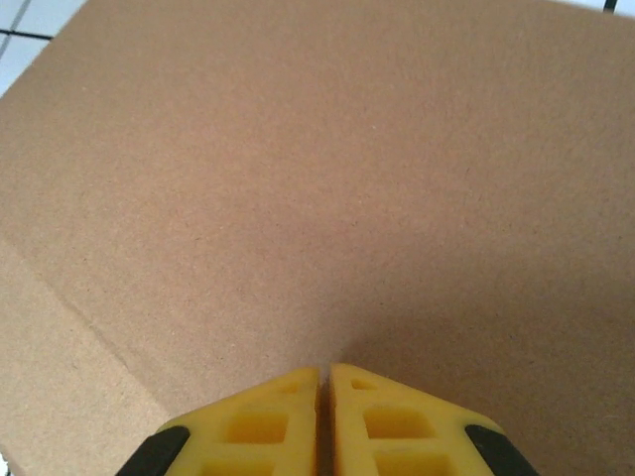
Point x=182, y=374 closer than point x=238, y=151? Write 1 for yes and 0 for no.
1
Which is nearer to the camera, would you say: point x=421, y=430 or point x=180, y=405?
Point x=421, y=430.
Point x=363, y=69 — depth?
Around 13.4 centimeters.
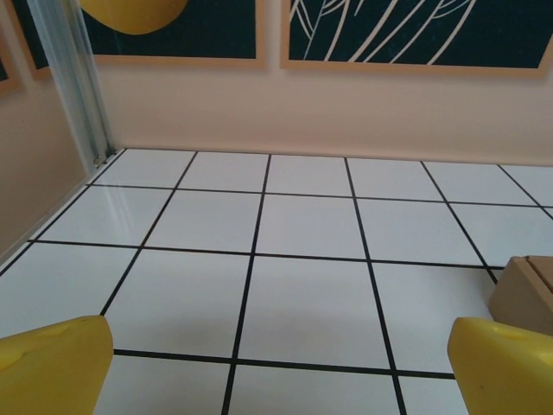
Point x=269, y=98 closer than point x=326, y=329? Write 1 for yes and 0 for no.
0
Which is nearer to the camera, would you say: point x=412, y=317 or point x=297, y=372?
Point x=297, y=372.
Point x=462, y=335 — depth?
Around 8.9 centimeters.
